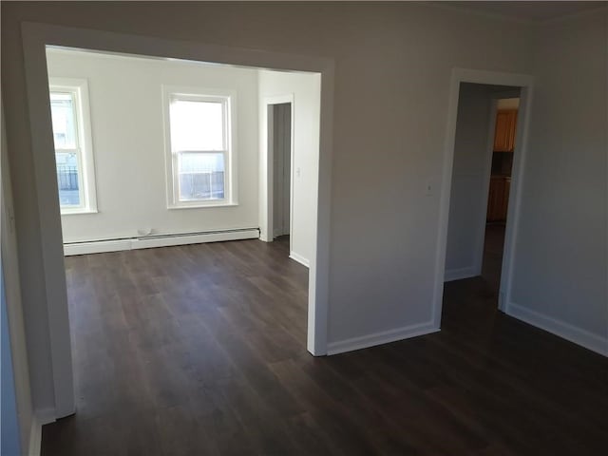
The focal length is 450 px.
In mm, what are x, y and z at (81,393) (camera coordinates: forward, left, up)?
(2734, 1367, -1017)

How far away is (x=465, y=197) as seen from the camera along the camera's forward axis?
16.3 ft

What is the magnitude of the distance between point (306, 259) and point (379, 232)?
2.32 meters

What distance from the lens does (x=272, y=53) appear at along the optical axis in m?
2.72

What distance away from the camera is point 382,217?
10.9ft

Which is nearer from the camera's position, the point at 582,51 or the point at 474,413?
the point at 474,413

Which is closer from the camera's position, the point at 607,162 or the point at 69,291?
the point at 607,162

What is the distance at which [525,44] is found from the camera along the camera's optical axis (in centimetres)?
363

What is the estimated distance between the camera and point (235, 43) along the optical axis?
8.59 ft

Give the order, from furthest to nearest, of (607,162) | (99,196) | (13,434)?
(99,196) → (607,162) → (13,434)

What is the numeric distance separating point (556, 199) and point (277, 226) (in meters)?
4.23

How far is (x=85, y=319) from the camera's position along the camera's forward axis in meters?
3.79

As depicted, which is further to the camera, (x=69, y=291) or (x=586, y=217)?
(x=69, y=291)

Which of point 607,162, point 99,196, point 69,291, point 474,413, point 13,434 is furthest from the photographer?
point 99,196

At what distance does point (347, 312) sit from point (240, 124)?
4.01 meters

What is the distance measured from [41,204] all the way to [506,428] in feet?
9.14

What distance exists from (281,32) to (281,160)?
4.11m

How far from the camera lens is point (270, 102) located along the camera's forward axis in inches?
241

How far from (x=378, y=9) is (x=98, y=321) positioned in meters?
3.27

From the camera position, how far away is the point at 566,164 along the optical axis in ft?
11.6

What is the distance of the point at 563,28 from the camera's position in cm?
346

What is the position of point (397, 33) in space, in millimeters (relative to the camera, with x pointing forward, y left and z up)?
(3098, -651, 1351)

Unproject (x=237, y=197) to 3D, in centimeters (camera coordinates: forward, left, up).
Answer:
(670, 101, 46)
